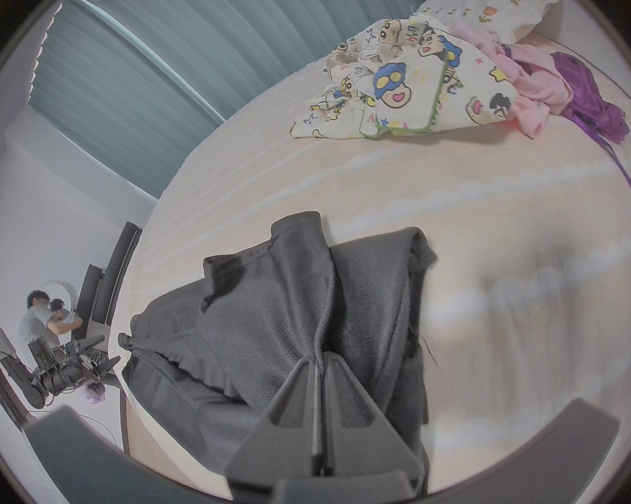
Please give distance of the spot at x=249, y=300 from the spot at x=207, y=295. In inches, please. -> 2.3 inches
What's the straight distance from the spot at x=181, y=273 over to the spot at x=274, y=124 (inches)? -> 14.9 inches
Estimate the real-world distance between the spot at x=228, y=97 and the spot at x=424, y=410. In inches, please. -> 68.9 inches
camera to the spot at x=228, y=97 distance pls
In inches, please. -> 42.4 inches
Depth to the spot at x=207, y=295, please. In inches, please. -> 6.7 inches
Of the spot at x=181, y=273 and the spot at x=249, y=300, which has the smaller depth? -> the spot at x=249, y=300
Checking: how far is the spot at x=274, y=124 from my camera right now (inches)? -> 15.1 inches
